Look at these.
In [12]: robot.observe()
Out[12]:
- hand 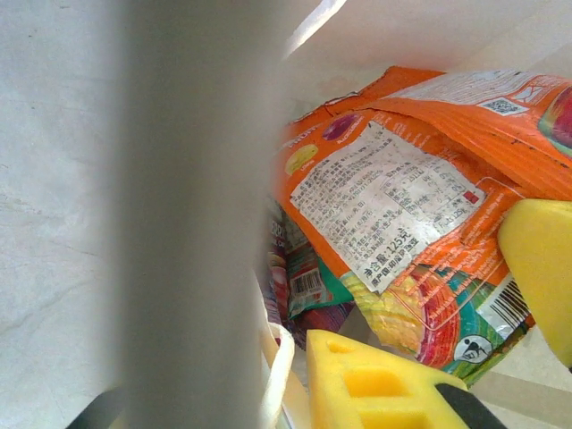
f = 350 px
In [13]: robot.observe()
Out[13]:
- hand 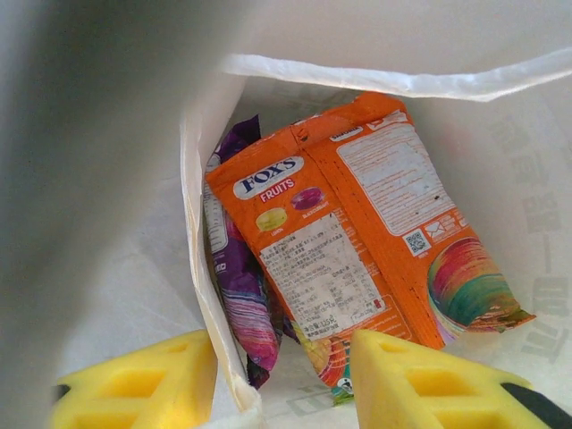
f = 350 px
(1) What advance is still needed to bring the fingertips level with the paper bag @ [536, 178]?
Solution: 4.1 in
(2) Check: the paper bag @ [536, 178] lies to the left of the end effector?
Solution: no
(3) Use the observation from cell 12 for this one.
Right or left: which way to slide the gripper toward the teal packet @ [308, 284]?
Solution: right
